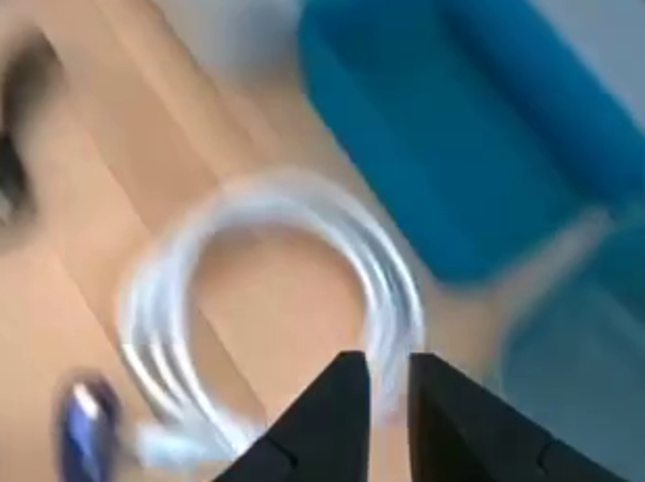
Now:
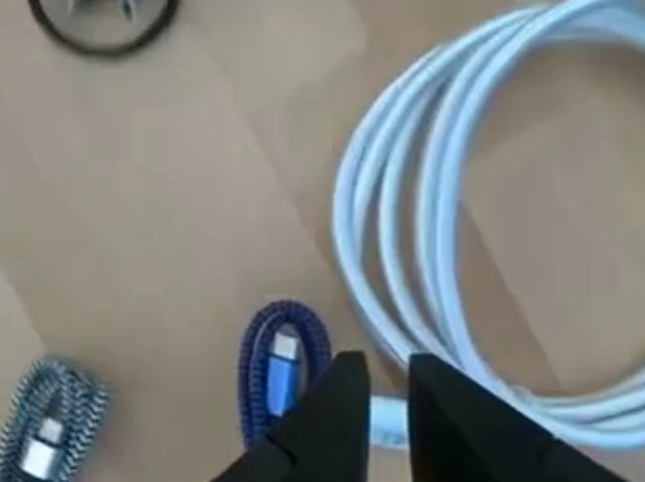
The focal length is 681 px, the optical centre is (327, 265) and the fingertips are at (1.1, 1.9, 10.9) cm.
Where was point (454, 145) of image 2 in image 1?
[191, 269]
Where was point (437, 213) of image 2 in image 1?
[182, 309]
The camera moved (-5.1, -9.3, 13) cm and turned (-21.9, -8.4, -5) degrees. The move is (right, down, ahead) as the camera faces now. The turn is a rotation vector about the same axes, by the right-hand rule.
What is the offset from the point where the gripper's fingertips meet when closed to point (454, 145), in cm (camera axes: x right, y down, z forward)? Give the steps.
In image 1: (191, 269)
Lens distortion: small
Without the rotation = (191, 269) rotated by (21.9, 8.4, 5) degrees = (299, -10)
Disparity in x = 299 - 454 = -155 px
Pixels from centre = 299 - 327 = -28 px
Depth = (focal length * move right - pixels from centre * move ahead) / disparity = (681 * (-5.1) - (-28) * 13) / (-155) = (-3473.1 - (-364)) / (-155) = -3109.1 / (-155) = 20.1 cm
Right of the camera = (x - centre x) * depth / focal length = (454 - 327) * 20.1 / 681 = 3.7 cm
Down from the camera = (y - centre y) * depth / focal length = (145 - 265) * 20.1 / 681 = -3.5 cm
Offset = (right, down, depth) - fingertips = (3.7, -3.5, 20.1) - (1.1, 1.9, 10.9) = (2.6, -5.4, 9.2) cm
Between the fingers? no
